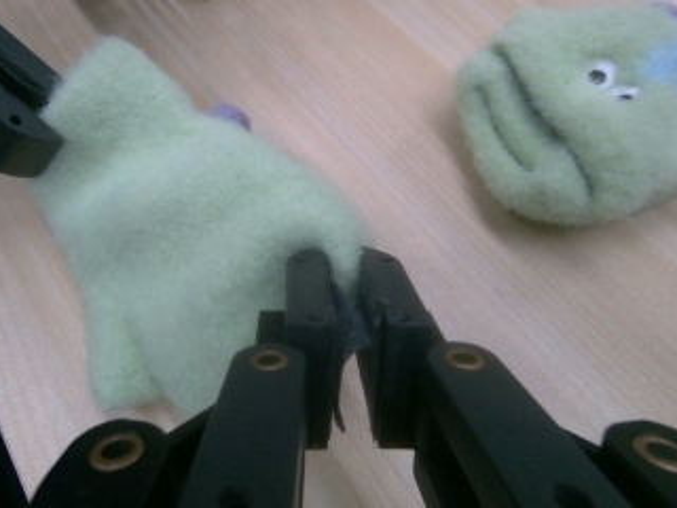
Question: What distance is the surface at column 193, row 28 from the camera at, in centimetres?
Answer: Roughly 18.5 centimetres from the viewpoint.

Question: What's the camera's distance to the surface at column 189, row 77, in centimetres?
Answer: Somewhere near 17.5 centimetres.

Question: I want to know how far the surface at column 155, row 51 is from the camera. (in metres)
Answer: It's about 0.180 metres away.

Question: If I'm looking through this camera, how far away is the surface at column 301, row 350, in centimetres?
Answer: I'd estimate 7.0 centimetres.

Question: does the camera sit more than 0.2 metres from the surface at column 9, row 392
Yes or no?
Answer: no

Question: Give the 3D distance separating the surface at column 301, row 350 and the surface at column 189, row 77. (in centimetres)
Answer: It comes to 14.4 centimetres.

